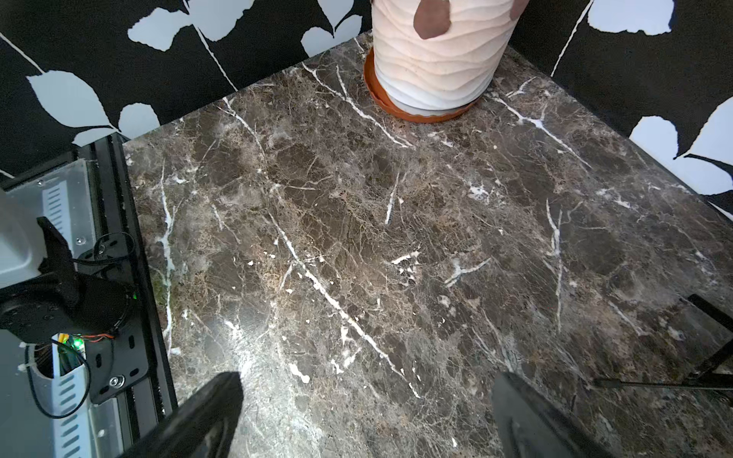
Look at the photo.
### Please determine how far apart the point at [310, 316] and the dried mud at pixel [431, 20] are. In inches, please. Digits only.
13.9

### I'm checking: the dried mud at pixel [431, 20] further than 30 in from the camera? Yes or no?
No

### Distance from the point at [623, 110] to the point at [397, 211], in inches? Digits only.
15.7

